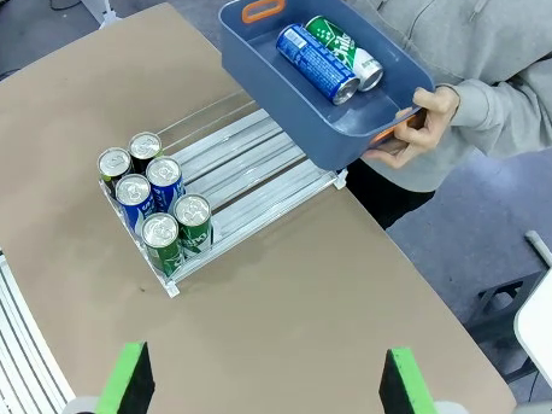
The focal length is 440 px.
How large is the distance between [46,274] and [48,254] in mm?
38

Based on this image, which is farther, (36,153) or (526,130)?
(36,153)

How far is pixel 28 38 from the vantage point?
2.075 meters

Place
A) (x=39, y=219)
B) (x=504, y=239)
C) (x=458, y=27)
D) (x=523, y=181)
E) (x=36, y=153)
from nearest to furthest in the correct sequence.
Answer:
(x=458, y=27) → (x=39, y=219) → (x=36, y=153) → (x=504, y=239) → (x=523, y=181)

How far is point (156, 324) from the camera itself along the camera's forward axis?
0.649 meters

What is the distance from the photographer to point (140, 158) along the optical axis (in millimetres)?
640

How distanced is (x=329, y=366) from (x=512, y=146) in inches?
17.86

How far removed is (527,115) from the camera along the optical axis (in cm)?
57.5

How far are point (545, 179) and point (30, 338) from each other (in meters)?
2.416

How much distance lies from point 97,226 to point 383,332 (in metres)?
0.524

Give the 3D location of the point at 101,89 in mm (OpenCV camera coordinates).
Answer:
(-368, -254, 851)

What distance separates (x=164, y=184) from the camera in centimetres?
60.5

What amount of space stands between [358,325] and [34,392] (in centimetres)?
62.1

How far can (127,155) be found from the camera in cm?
63.7

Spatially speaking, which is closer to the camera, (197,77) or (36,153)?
(36,153)

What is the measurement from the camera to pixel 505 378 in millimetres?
1471

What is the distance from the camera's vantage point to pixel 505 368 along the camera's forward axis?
154.9cm

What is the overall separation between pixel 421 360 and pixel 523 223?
5.236 feet

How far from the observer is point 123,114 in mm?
827

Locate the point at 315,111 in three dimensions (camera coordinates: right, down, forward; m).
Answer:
(0.047, -0.113, 0.503)

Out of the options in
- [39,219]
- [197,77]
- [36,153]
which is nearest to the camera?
[39,219]

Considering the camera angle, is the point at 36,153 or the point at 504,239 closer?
the point at 36,153

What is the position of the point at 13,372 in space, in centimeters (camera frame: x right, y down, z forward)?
(-51.3, 31.7, 69.4)
